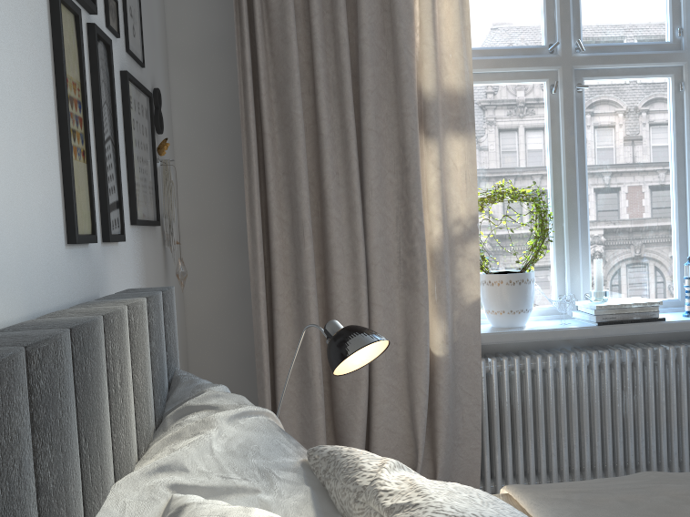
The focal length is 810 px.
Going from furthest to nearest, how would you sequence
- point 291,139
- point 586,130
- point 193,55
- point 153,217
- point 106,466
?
point 586,130 > point 193,55 > point 291,139 > point 153,217 > point 106,466

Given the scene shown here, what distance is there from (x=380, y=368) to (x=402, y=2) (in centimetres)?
128

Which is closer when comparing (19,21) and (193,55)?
(19,21)

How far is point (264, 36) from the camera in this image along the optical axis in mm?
2839

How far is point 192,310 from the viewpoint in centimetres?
308

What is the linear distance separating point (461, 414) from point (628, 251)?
1012 millimetres

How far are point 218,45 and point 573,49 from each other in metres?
1.38

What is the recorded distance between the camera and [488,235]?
3135mm

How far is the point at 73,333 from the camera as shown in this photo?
107 centimetres

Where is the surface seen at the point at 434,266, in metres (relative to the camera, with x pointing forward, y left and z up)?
(2.85, -0.32, -0.03)

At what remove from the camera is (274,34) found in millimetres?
2828

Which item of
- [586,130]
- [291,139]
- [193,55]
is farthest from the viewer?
[586,130]

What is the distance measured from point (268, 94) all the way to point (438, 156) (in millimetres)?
631

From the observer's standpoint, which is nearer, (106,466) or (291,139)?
(106,466)

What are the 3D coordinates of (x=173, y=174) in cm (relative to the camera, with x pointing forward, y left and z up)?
(287, 60, 29)

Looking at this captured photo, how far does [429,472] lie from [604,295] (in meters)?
0.95

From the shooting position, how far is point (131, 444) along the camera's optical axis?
134 cm

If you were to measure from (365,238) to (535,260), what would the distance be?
2.43 feet

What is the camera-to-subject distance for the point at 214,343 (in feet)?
10.1

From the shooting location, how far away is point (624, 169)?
326cm

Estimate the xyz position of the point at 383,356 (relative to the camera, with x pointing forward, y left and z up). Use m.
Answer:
(2.83, -0.14, -0.34)

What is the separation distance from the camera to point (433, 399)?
2869 mm
